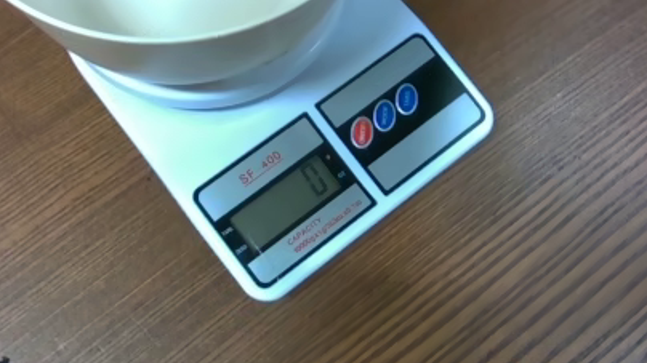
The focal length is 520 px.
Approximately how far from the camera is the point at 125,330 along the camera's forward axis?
0.234 meters

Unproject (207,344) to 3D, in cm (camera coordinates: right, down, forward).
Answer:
(-5.5, 7.7, 23.7)

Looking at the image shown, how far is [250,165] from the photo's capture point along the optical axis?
242 millimetres

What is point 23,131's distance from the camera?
0.842ft

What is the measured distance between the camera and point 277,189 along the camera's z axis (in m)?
0.242

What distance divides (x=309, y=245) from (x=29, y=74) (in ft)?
0.579

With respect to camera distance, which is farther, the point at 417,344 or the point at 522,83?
the point at 522,83

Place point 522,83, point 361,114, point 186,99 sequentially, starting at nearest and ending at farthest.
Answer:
point 186,99 → point 361,114 → point 522,83

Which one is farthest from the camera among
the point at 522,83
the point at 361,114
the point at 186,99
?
the point at 522,83

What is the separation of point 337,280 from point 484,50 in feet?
0.502

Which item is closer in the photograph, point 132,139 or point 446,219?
point 132,139

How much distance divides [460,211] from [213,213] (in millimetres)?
125

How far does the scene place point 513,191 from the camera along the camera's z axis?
0.278m

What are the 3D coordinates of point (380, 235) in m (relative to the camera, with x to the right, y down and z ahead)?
(0.028, 0.027, 0.263)

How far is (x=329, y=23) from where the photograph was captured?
0.255 metres

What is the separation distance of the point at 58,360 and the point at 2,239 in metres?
0.067

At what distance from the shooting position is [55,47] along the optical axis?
10.73 inches

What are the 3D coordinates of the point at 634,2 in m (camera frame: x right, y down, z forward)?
(0.177, -0.102, 0.322)

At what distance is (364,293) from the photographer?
0.253m

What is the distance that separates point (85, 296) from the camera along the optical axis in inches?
9.31

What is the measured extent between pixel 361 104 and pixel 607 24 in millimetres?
161

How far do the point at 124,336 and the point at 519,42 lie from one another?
26.2 centimetres
